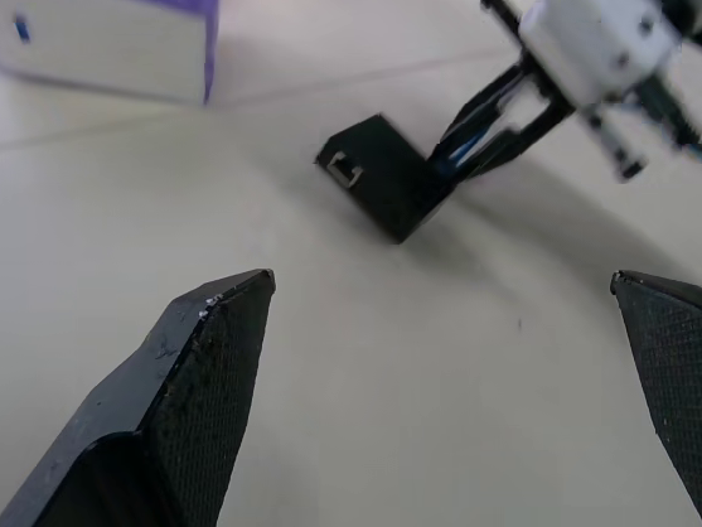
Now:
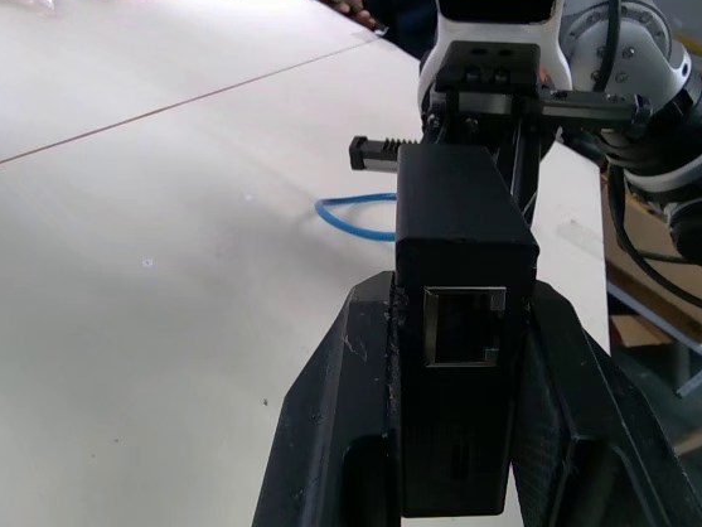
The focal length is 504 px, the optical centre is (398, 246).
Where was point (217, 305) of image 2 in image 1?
[479, 230]
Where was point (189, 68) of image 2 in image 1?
[463, 32]
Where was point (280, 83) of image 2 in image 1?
hidden
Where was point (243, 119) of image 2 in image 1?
hidden
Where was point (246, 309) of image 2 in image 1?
[506, 240]
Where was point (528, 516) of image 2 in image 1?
on the gripper
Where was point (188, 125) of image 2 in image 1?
[460, 77]
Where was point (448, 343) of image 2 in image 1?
moved
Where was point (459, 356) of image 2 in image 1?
moved
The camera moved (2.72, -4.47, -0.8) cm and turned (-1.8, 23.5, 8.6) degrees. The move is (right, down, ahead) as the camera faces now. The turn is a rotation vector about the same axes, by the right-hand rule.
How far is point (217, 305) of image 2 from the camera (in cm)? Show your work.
Same point in image 1: (479, 230)
Lens distortion: small
With the camera's turn undone = (479, 230) rotated by (1.8, -23.5, -8.6) degrees = (265, 217)
Parallax in y = 217 - 305 = -88 px
Pixels from centre = 217 - 246 = -29 px
Depth = (focal length * move down - pixels from centre * move ahead) / parallax = (504 * (-4.47) - (-29) * (-0.8)) / (-88) = (-2252.88 - 23.2) / (-88) = -2276.08 / (-88) = 25.9 cm
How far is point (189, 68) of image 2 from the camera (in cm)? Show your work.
Same point in image 1: (463, 32)
Lens distortion: small
With the camera's turn undone = (463, 32) rotated by (1.8, -23.5, -8.6) degrees = (215, 11)
Parallax in y = 11 - 68 = -57 px
Pixels from centre = 11 - 246 = -235 px
Depth = (focal length * move down - pixels from centre * move ahead) / parallax = (504 * (-4.47) - (-235) * (-0.8)) / (-57) = (-2252.88 - 188) / (-57) = -2440.88 / (-57) = 42.8 cm
